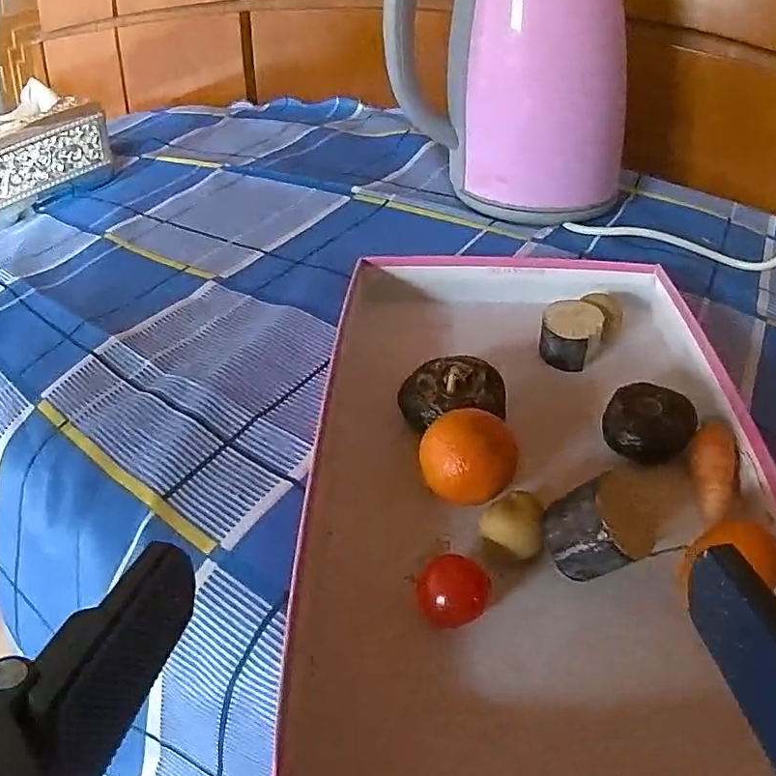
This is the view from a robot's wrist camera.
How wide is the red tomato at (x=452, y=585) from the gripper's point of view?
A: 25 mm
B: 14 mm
A
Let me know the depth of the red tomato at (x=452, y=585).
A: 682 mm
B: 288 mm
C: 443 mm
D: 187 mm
D
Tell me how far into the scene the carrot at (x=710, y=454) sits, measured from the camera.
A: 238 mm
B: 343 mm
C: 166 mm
A
